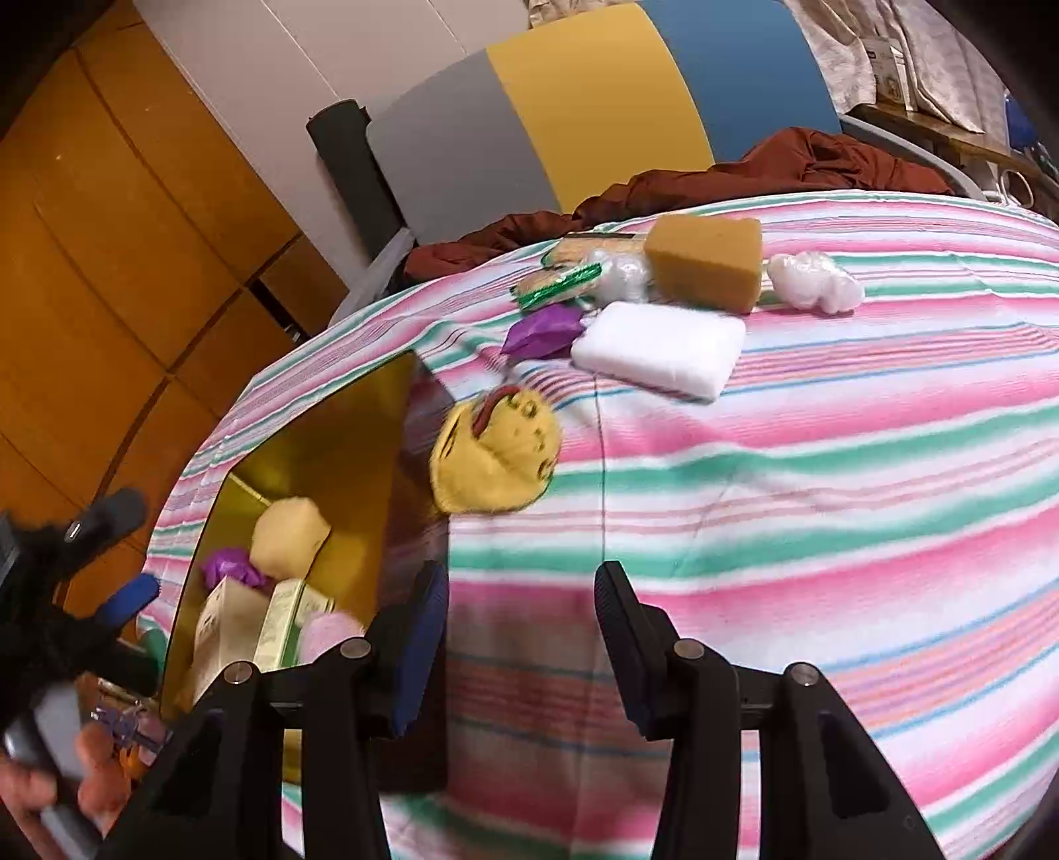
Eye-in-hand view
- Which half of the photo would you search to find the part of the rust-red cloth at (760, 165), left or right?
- Right.
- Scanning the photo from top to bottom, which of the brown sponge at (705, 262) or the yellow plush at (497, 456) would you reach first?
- The brown sponge.
